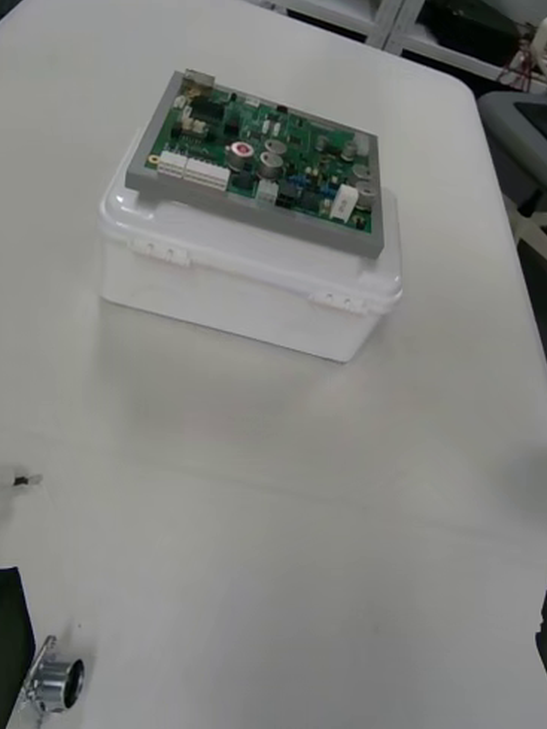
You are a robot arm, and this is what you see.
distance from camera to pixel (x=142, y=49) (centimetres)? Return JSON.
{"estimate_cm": 78.1}
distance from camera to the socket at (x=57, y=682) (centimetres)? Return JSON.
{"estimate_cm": 32.4}
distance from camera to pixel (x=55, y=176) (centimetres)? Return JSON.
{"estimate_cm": 58.6}
